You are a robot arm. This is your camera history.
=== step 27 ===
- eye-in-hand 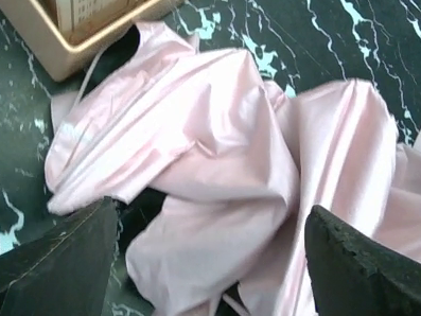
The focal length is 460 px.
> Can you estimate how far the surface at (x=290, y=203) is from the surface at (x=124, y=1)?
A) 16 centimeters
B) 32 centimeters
A) 16 centimeters
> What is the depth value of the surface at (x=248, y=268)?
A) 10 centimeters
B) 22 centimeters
B) 22 centimeters
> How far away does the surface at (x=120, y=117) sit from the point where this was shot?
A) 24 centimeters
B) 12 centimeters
A) 24 centimeters
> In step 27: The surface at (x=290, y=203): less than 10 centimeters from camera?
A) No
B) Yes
A) No
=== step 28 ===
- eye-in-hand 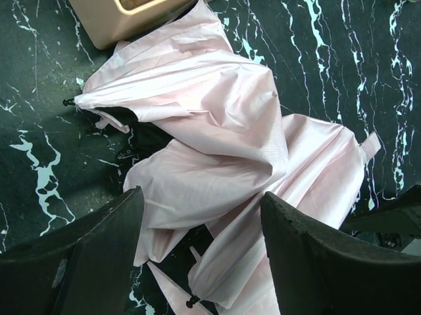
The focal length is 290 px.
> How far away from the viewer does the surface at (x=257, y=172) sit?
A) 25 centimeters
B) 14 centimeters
B) 14 centimeters
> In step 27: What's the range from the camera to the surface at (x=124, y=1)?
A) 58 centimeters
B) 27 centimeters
B) 27 centimeters
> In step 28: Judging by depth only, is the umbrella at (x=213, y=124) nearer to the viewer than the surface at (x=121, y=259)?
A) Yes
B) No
B) No
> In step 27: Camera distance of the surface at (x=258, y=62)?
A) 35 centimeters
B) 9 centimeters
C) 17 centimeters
A) 35 centimeters
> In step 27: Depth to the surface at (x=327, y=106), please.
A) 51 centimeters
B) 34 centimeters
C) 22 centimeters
C) 22 centimeters
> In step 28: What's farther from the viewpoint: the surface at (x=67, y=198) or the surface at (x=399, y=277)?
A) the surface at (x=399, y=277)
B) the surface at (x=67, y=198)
B) the surface at (x=67, y=198)
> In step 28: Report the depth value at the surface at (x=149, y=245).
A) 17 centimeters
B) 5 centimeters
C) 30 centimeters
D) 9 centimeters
A) 17 centimeters
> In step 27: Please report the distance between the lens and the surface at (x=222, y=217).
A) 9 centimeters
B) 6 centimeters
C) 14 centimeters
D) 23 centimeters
D) 23 centimeters
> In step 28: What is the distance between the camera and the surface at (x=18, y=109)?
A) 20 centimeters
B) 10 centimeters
A) 20 centimeters
